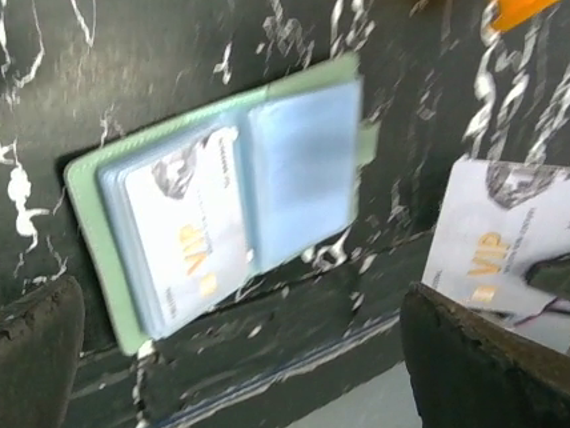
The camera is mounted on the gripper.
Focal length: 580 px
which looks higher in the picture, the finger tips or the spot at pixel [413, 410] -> the finger tips
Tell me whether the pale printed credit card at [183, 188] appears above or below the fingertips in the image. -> above
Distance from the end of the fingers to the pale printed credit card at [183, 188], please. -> 0.108 metres
